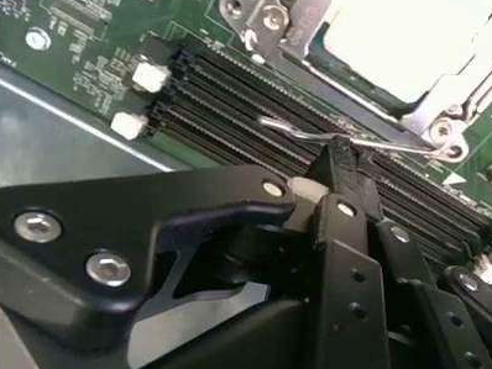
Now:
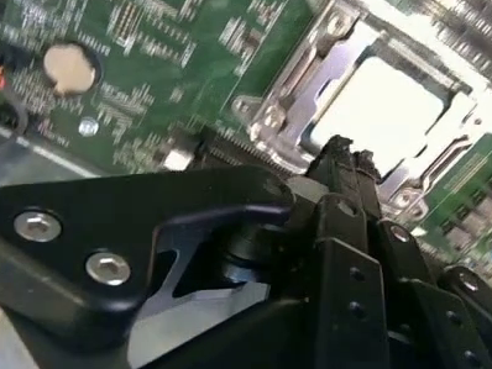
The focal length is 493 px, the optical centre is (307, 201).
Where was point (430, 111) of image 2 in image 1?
[482, 5]
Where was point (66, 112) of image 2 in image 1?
[9, 20]
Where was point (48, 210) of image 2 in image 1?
on the gripper
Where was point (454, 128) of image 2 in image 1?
out of view
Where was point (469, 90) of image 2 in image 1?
out of view
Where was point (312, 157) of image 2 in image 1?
[323, 75]
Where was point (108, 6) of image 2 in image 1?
out of view
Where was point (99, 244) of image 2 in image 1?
on the gripper
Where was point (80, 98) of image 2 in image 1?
out of view
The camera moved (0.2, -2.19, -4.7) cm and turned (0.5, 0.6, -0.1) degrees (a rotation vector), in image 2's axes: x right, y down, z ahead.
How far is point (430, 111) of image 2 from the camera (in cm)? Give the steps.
In image 1: (482, 5)
Lens distortion: small
Without the rotation = (482, 5) rotated by (-0.5, -0.6, 0.1) degrees = (476, 11)
Shift in y = 11 − 111 = -100 px
Pixels from centre = 11 − 201 = -190 px
Depth = (focal length × move down − pixels from centre × move ahead) ÷ shift = (493 × (-2.19) − (-190) × (-4.7)) ÷ (-100) = (-1079.67 − 893) ÷ (-100) = -1972.67 ÷ (-100) = 19.7 cm
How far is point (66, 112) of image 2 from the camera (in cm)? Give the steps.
In image 1: (9, 20)
Lens distortion: too large to triangulate
Estimated depth ≈ 21.0 cm
